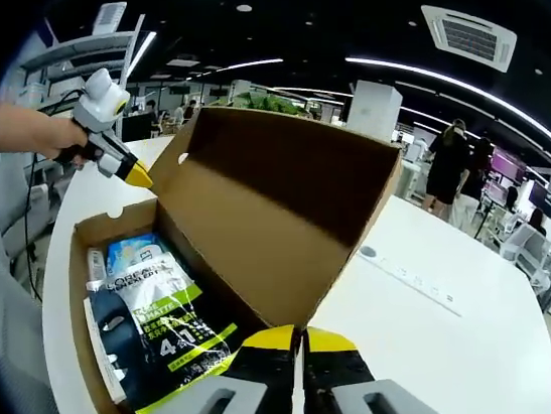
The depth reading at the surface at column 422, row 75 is 3.05 metres.
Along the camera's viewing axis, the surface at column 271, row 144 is 0.23 metres out.
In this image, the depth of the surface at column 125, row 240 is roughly 0.28 metres.
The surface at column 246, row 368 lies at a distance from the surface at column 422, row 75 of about 5.16 metres.
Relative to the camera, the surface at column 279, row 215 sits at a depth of 0.19 metres.
